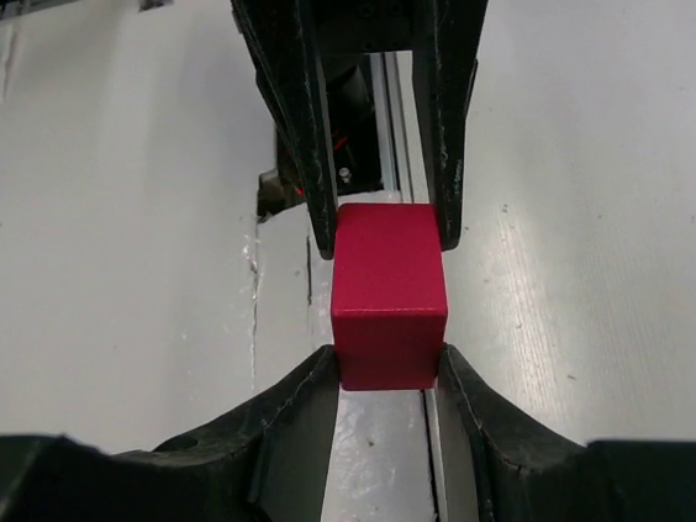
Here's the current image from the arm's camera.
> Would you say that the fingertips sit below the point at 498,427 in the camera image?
no
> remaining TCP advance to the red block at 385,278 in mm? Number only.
8
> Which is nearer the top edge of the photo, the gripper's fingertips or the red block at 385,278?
the red block at 385,278
